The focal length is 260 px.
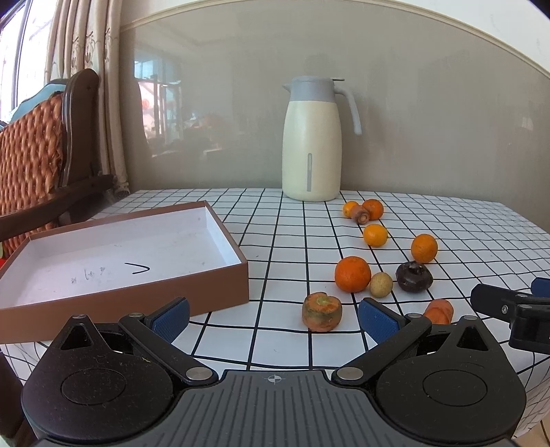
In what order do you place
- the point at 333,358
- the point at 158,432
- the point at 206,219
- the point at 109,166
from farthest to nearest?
the point at 109,166 → the point at 206,219 → the point at 333,358 → the point at 158,432

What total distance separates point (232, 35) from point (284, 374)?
2.431ft

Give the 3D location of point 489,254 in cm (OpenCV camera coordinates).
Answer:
(36.1, 2.8, 32.1)

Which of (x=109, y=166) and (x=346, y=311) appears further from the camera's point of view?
(x=109, y=166)

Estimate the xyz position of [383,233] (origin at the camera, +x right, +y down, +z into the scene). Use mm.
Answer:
(155, -6, 345)

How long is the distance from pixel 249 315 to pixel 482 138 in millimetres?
814

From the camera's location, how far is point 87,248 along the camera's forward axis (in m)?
0.338

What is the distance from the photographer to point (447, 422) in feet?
0.117

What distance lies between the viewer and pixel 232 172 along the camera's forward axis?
2.215 ft

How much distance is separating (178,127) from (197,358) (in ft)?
2.096

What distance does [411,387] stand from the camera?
5.0 cm

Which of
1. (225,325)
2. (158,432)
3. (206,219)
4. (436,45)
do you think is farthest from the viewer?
(436,45)

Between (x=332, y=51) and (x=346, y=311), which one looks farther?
(x=332, y=51)

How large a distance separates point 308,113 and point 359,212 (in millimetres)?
227

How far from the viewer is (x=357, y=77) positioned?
0.542m

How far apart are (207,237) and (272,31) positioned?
55.6 cm

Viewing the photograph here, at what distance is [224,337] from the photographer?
0.684 feet

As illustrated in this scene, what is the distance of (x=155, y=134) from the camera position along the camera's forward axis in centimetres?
64.8

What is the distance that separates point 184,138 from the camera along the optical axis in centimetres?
64.7

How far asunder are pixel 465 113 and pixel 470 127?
0.142 ft

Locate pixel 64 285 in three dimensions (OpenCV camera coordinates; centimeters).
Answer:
(-27.7, 6.4, 25.0)

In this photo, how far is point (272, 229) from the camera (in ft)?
1.363

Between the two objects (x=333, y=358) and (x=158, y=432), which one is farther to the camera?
(x=333, y=358)
